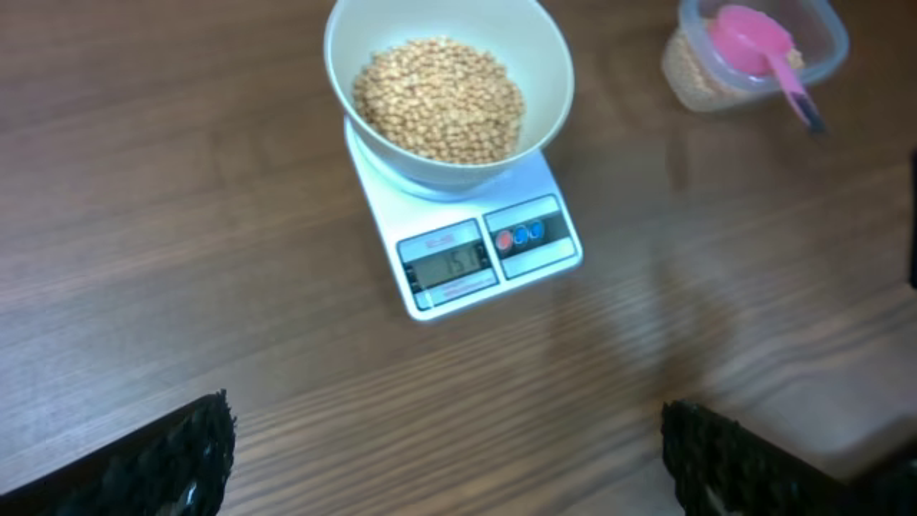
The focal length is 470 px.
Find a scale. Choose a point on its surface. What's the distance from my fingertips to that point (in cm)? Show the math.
Where the fingertips would meet: pixel (455, 423), depth ~ 9.5 cm
Scale: pixel (479, 241), depth ~ 36.5 cm
Ahead = object depth - fingertip depth = 36.5 - 9.5 = 27.0 cm
Right of the fingertips ~ 1.6 cm
Down from the fingertips ~ -4.7 cm
Distance = sqrt(ahead**2 + right**2 + down**2) = sqrt(27.0**2 + 1.6**2 + (-4.7)**2) = 27.5 cm
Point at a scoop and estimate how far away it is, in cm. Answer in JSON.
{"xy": [752, 43], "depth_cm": 41.5}
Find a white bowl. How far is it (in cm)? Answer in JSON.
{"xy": [507, 27], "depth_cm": 36.1}
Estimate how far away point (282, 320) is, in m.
0.338
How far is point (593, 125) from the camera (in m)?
0.443
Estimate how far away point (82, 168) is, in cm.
34.3
